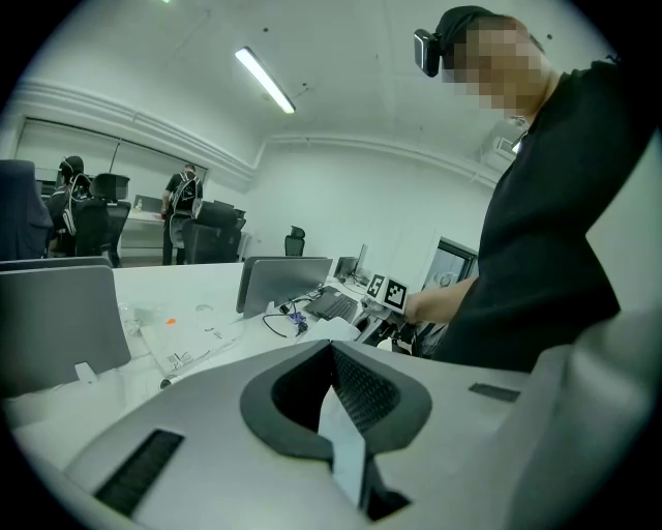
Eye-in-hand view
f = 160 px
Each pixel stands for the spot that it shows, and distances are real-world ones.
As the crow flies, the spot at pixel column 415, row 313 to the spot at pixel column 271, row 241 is 3.24 m.
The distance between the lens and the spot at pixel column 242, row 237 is 3.25 m.
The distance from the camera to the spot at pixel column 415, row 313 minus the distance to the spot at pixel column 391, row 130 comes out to -1.79 m.
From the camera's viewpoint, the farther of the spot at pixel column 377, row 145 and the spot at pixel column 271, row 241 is the spot at pixel column 271, row 241.
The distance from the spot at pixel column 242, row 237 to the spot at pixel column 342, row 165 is 2.62 m.
